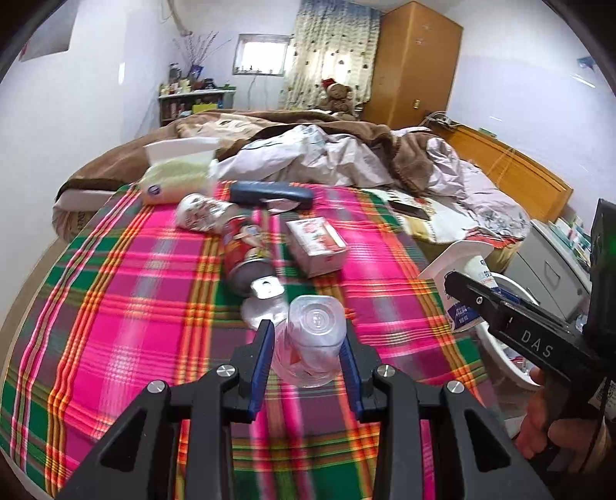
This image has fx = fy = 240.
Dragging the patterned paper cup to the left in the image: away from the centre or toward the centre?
away from the centre
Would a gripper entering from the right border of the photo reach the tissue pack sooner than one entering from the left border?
no
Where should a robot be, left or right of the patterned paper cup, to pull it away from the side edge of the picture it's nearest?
right
